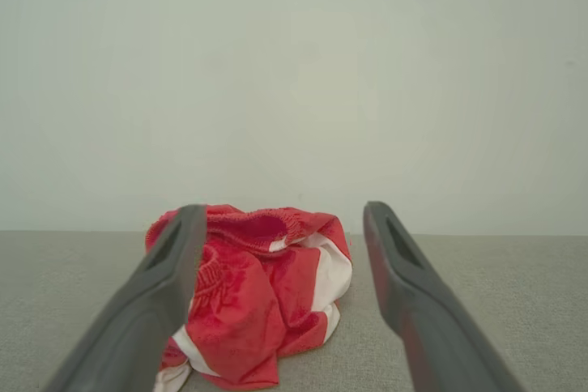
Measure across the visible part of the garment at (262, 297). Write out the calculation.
Physical span ≈ 14.2 cm
Endpoints: (235, 389), (290, 208)
Span in the image = √((290 − 235)² + (389 − 208)²) = 189 px
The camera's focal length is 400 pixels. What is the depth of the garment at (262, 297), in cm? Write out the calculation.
Distance from the camera = focal length × physical span ÷ span in the image = 400 × 14.2 ÷ 189 = 30.1 cm
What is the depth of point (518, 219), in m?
0.635
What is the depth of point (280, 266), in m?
0.327
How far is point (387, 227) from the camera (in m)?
0.102
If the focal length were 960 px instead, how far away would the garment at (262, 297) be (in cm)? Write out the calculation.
Distance from the camera = focal length × physical span ÷ span in the image = 960 × 14.2 ÷ 189 = 72.1 cm
